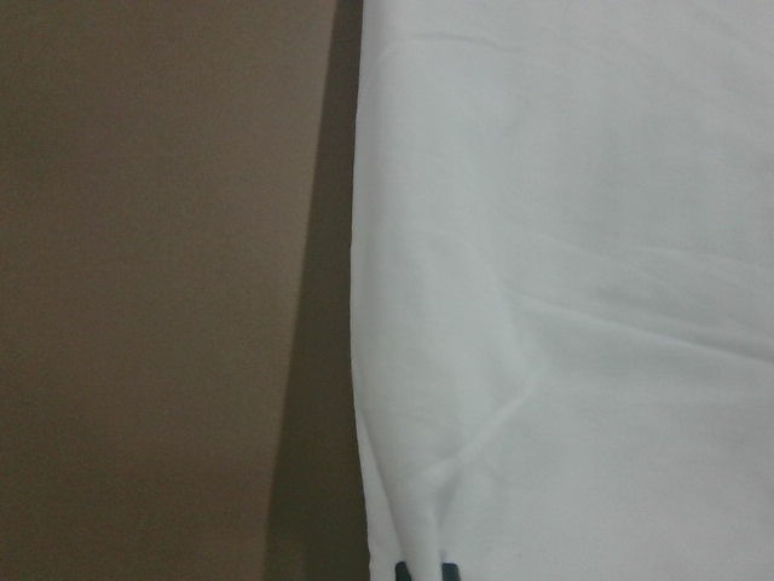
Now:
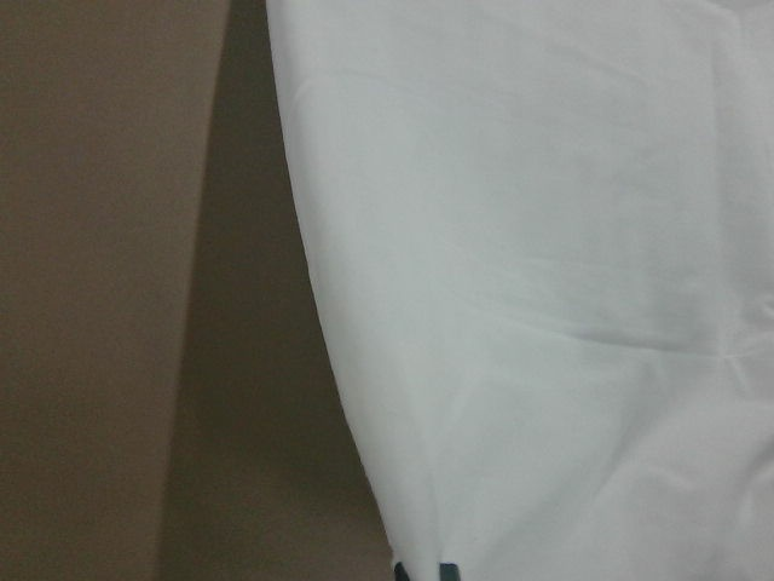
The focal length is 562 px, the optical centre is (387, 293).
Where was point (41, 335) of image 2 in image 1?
[99, 373]
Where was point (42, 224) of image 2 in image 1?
[105, 234]
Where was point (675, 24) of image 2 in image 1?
out of view
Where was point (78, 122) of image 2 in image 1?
[150, 113]
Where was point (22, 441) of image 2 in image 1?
[71, 510]
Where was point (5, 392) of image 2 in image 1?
[52, 446]
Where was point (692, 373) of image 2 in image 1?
out of view
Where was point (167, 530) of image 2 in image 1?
out of view
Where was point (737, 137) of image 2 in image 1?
out of view
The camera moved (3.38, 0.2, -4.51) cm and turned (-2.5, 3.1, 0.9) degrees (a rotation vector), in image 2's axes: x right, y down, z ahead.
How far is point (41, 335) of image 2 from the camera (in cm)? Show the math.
Match in image 1: (99, 373)
Lens distortion: small
With the camera's turn undone = (99, 373) rotated by (2.5, -3.1, -0.9) degrees = (62, 355)
Parallax in x = 62 - 41 = 21 px
Pixels from centre = 62 - 387 = -325 px
Depth = (focal length · move right - pixels from centre · move ahead) / parallax = (562 · 3.38 - (-325) · (-4.51)) / 21 = (1899.56 - 1465.75) / 21 = 433.81 / 21 = 20.7 cm
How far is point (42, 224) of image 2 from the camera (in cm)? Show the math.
Match in image 1: (105, 234)
Lens distortion: small
With the camera's turn undone = (105, 234) rotated by (2.5, -3.1, -0.9) degrees = (63, 212)
Parallax in x = 63 - 42 = 21 px
Pixels from centre = 63 - 387 = -324 px
Depth = (focal length · move right - pixels from centre · move ahead) / parallax = (562 · 3.38 - (-324) · (-4.51)) / 21 = (1899.56 - 1461.24) / 21 = 438.32 / 21 = 20.9 cm
